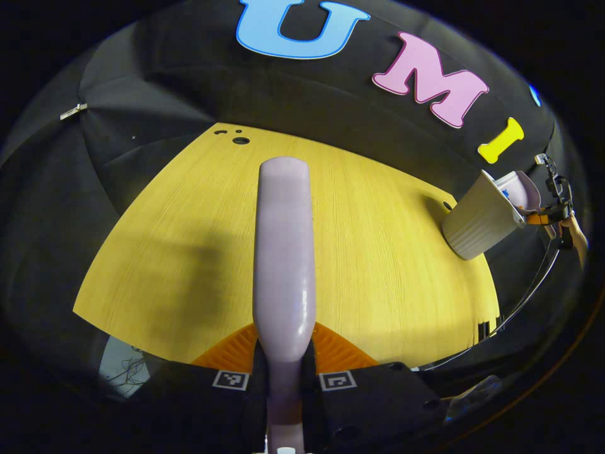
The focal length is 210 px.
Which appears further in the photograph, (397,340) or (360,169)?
(360,169)

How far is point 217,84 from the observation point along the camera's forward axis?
0.492 meters

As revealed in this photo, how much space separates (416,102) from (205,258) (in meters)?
0.796

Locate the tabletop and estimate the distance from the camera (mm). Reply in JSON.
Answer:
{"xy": [181, 252], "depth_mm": 299}

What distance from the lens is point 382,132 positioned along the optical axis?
62.7 cm

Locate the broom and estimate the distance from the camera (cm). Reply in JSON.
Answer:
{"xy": [283, 252], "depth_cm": 11.0}

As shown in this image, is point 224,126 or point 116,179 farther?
point 224,126

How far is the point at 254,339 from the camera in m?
0.101

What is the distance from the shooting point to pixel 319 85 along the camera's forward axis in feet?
1.627

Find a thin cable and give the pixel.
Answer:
(532, 292)

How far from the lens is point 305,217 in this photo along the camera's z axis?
12.2 centimetres

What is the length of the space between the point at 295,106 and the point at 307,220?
0.660m

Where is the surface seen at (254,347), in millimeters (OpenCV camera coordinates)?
(-25, 78, 92)

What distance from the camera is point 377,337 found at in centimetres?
28.9

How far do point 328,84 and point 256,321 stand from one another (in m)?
0.706

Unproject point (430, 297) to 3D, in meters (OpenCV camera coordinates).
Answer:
(0.304, 0.181, 0.376)

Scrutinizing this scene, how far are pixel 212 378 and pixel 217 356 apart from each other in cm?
2.4

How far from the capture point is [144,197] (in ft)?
1.144

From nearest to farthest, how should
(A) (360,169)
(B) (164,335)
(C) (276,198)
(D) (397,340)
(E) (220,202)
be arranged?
1. (C) (276,198)
2. (B) (164,335)
3. (D) (397,340)
4. (E) (220,202)
5. (A) (360,169)

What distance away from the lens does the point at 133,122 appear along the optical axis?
0.411 meters
